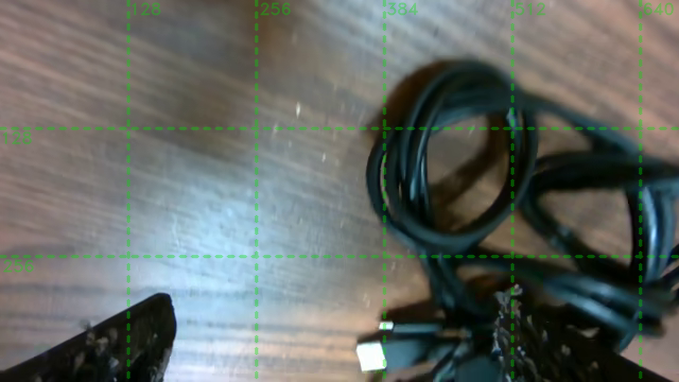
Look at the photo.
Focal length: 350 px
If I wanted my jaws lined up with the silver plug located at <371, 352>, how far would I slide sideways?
Right 1.6 centimeters.

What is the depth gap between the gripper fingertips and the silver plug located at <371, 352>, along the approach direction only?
About 4.9 centimeters.

